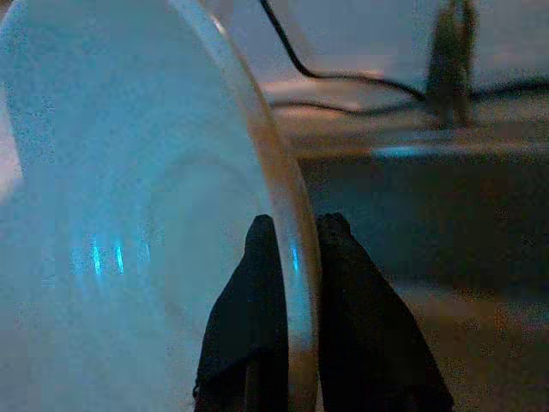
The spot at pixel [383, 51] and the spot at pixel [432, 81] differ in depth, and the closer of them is the spot at pixel [432, 81].
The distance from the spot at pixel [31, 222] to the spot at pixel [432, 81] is 288mm.
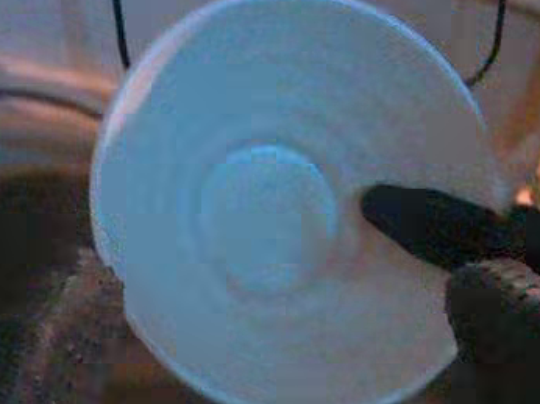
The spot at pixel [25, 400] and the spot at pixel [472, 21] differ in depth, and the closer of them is the spot at pixel [25, 400].
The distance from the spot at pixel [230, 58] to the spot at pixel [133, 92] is 41mm.
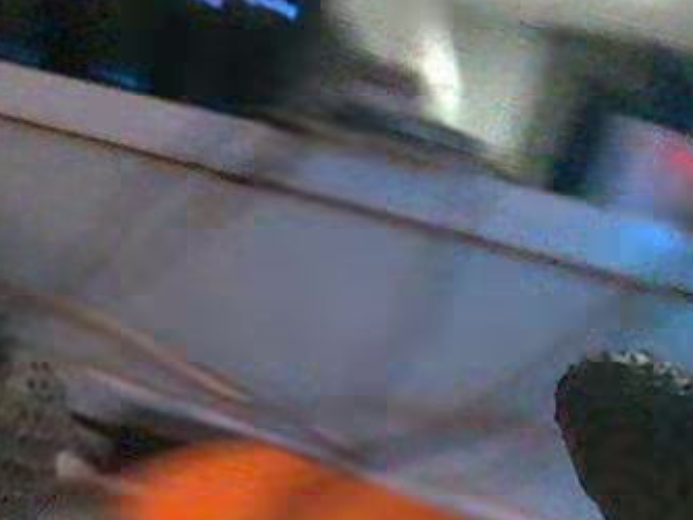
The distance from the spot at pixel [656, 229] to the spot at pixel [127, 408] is 349mm.
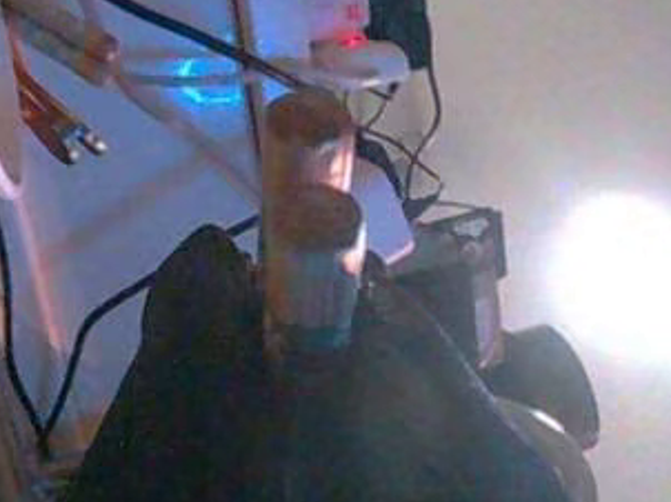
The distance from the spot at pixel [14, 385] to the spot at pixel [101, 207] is 134mm.
